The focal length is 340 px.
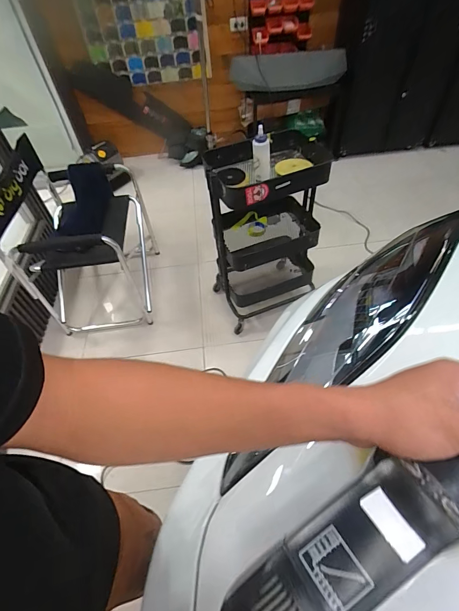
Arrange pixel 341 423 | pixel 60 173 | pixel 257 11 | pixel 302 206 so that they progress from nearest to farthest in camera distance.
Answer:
pixel 341 423 < pixel 302 206 < pixel 60 173 < pixel 257 11

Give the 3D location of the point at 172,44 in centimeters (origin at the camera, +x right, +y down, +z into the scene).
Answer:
(-37.4, -170.7, 219.4)

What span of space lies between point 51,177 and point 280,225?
1134 millimetres

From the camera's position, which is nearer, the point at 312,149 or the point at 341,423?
the point at 341,423

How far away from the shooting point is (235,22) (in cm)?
204.2

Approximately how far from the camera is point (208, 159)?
1.332 metres

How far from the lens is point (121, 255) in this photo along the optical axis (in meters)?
1.420

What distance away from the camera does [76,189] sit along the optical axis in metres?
1.710

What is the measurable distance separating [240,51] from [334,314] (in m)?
2.317

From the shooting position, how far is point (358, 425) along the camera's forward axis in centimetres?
24.6

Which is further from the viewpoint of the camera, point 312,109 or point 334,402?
point 312,109

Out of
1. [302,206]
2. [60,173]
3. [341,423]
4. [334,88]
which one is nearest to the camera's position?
[341,423]

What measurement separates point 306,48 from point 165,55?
0.939 metres

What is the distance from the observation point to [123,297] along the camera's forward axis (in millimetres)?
2080

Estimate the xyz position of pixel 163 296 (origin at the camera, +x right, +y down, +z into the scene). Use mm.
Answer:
(-410, -55, 2090)

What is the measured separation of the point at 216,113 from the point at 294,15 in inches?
28.15

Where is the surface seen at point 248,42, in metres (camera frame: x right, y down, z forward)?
(0.122, -1.689, 2.152)

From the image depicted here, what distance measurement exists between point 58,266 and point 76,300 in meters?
0.697

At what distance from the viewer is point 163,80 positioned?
2448 mm

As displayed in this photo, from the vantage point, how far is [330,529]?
0.244 metres

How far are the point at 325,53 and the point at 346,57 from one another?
13.6 centimetres

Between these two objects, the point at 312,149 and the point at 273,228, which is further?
the point at 273,228

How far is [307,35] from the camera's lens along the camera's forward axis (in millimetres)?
2128
